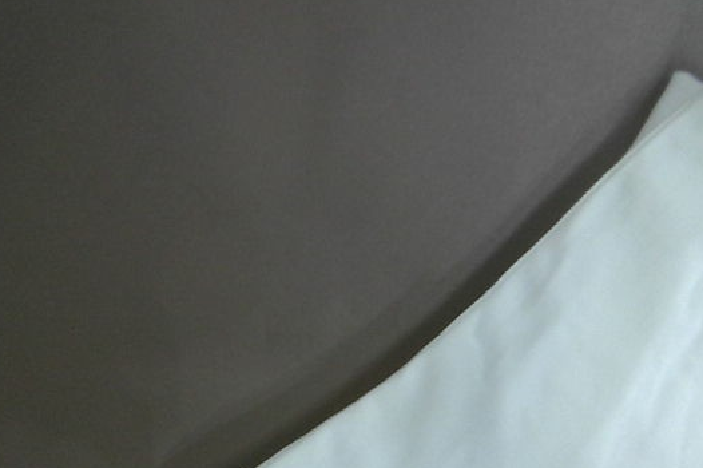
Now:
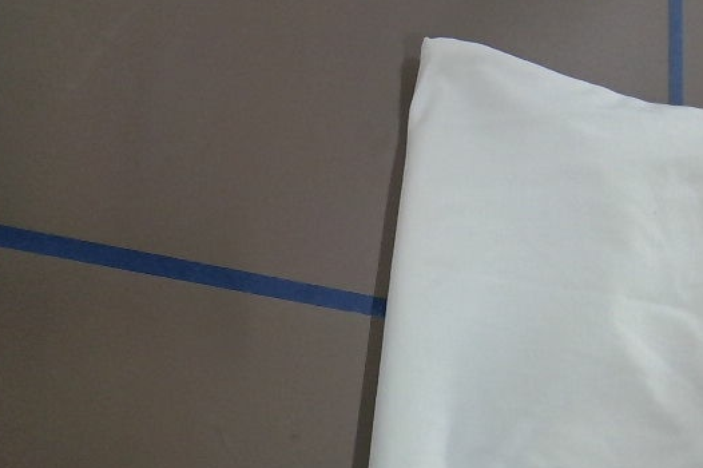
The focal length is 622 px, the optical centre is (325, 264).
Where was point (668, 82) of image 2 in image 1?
out of view
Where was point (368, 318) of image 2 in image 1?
out of view
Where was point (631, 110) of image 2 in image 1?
out of view
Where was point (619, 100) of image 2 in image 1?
out of view
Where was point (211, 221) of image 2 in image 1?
out of view
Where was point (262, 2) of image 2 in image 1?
out of view
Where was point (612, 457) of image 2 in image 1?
out of view
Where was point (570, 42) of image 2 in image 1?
out of view
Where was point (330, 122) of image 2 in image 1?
out of view
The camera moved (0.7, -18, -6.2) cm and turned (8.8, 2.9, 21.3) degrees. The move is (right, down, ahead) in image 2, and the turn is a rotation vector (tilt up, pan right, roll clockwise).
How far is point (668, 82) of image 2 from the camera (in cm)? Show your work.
In image 1: out of view, so can't triangulate
Depth by eye ≈ 37.4 cm
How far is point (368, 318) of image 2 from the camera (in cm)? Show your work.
In image 1: out of view, so can't triangulate
Depth by eye ≈ 30.4 cm
